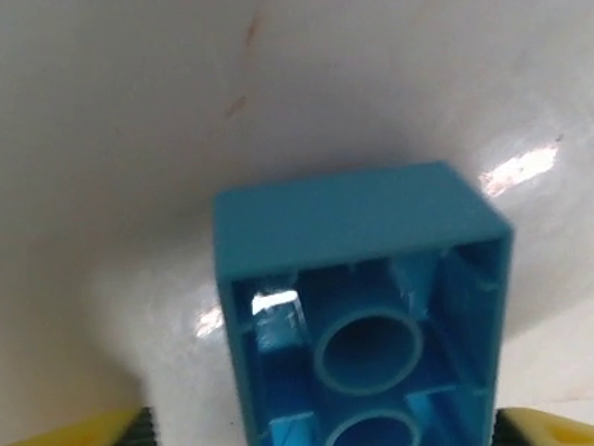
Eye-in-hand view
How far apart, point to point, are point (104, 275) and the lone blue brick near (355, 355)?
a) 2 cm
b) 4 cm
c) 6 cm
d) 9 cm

b) 4 cm

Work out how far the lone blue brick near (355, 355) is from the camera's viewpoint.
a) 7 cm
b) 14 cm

a) 7 cm

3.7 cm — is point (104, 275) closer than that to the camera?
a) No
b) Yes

a) No

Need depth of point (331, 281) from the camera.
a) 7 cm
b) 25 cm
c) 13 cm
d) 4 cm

a) 7 cm

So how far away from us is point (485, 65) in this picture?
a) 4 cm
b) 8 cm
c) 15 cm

b) 8 cm

